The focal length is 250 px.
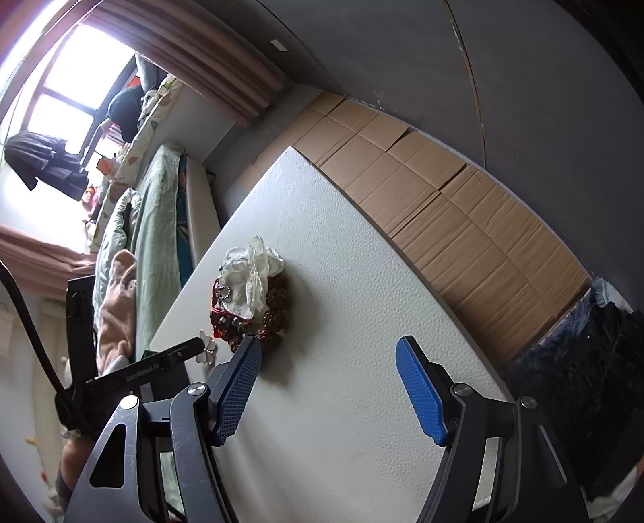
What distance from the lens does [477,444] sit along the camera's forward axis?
44 millimetres

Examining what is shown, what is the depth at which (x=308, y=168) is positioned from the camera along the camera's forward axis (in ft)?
0.738

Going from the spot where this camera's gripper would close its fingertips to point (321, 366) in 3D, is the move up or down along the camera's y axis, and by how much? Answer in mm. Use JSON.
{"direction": "down", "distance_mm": 26}

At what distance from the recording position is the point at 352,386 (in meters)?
0.148

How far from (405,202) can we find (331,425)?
61.7 cm

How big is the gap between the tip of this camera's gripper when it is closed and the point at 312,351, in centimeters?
4.9

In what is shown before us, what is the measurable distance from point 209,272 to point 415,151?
0.675 meters

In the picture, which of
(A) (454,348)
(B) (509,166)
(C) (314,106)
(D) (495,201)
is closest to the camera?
(A) (454,348)

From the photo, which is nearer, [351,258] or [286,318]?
[351,258]

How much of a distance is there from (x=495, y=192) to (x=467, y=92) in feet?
0.877

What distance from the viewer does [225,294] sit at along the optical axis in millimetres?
216

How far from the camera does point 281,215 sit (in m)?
0.230

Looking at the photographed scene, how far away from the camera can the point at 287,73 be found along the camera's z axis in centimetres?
118.0

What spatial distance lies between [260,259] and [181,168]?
4.204 ft

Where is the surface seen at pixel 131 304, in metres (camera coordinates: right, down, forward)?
(-0.486, 0.070, 0.482)

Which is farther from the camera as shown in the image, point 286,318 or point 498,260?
point 498,260

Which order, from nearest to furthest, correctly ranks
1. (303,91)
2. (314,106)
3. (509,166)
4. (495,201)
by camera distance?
1. (509,166)
2. (495,201)
3. (314,106)
4. (303,91)

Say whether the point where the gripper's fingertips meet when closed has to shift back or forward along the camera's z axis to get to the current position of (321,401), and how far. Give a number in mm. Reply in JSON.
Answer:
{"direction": "forward", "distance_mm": 28}

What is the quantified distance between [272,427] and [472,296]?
48.9 centimetres

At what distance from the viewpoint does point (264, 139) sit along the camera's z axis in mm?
1214

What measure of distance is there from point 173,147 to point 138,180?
0.381 meters

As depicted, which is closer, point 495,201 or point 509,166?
point 509,166

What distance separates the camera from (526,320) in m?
0.396

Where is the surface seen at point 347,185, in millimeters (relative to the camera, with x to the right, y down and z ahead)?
(71, -301, 777)

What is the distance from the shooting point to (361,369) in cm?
14.8

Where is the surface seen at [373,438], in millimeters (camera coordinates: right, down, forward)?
(30, 100, 128)

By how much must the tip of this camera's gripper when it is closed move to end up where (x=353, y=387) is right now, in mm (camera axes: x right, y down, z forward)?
(17, 34, 18)
